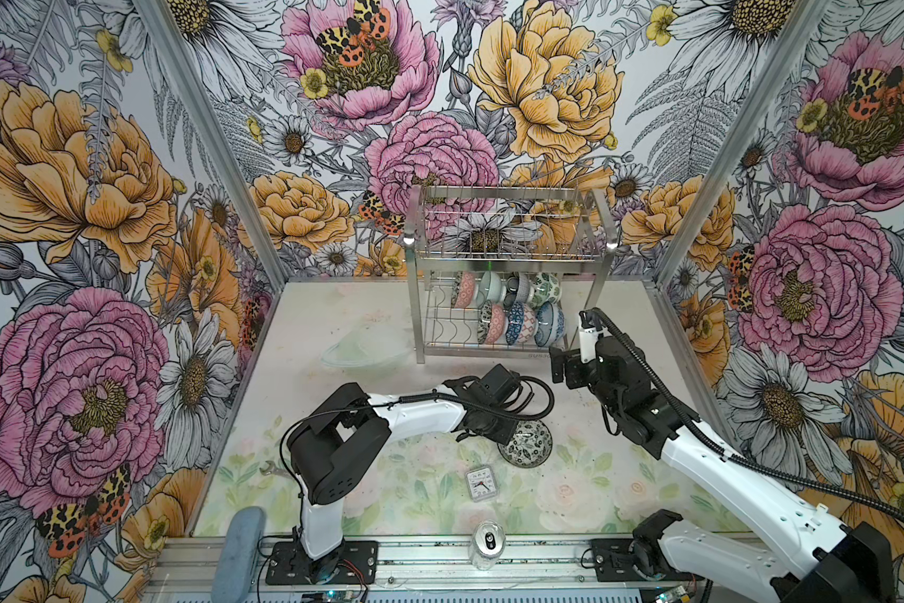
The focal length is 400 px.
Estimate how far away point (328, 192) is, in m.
1.04
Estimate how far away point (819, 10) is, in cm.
73.2
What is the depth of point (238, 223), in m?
1.03
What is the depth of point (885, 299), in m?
0.64
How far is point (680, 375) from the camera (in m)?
1.03
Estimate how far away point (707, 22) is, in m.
0.78
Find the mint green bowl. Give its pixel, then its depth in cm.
(490, 288), 104.7 cm
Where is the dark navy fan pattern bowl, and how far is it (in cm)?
(518, 287), 104.8 cm
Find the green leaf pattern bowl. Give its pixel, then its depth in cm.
(543, 288), 113.7 cm
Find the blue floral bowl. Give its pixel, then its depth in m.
(551, 323), 0.973 m
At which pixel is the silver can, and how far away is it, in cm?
(490, 538), 65.5 cm
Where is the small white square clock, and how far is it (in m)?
(482, 484), 0.827 m
